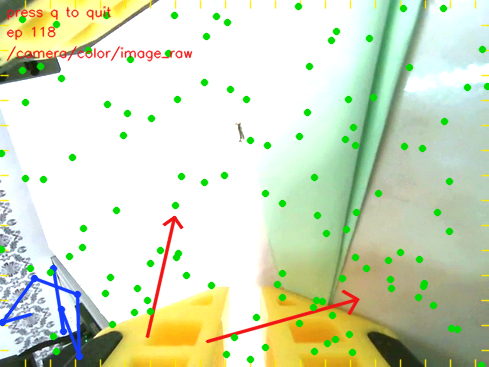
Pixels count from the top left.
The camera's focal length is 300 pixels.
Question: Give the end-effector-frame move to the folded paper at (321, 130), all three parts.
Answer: right 0.02 m / up 0.06 m / back 0.01 m

